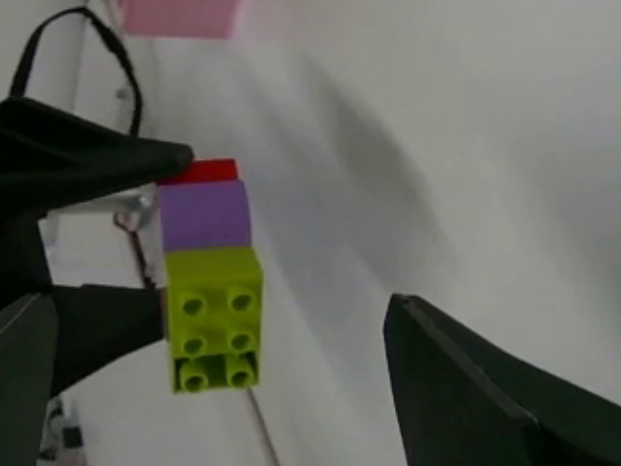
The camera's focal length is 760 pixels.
Which has the narrower real-world width, the yellow-green lego at (213, 298) or the purple brick at (205, 216)? Return JSON.
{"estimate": "purple brick"}

When the yellow-green lego at (213, 298) is moved to the purple brick at (205, 216), is the motion up or down in the image? Return JSON.
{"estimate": "up"}

